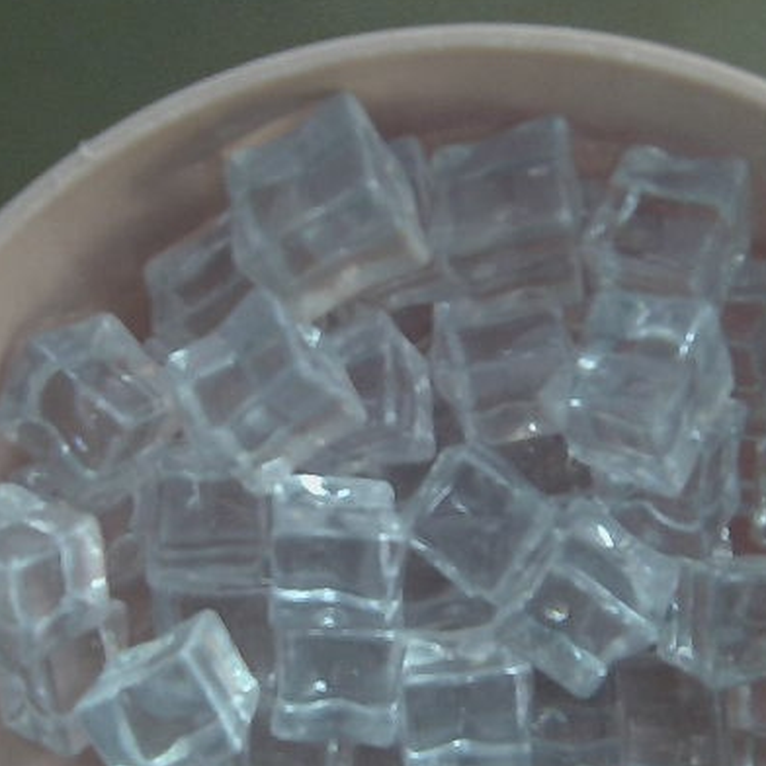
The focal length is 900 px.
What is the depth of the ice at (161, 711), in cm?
15.3
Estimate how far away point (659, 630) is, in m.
0.16
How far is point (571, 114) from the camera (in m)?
0.14
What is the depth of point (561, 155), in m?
0.14
